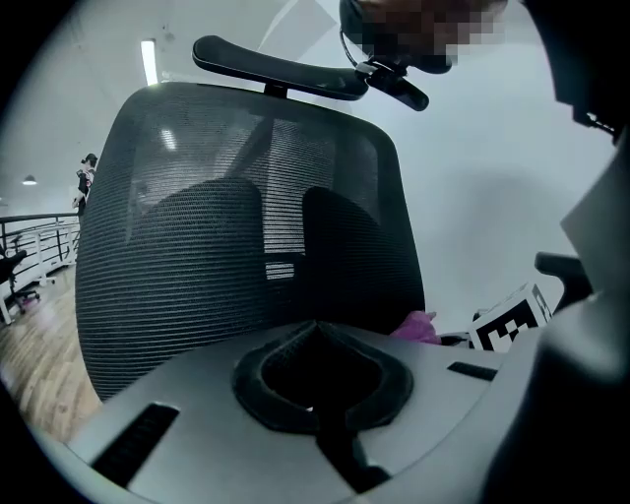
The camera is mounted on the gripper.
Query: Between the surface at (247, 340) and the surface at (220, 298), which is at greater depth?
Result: The surface at (220, 298).
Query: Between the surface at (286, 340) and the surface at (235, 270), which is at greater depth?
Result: The surface at (235, 270).
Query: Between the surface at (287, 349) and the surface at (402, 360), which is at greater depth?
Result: The surface at (287, 349).
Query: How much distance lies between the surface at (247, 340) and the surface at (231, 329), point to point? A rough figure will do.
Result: 65 mm.
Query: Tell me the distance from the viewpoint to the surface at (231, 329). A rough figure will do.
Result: 121 mm.
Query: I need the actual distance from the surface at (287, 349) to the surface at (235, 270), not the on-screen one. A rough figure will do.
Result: 88 mm.
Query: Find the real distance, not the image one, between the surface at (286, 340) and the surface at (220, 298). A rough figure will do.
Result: 84 mm.
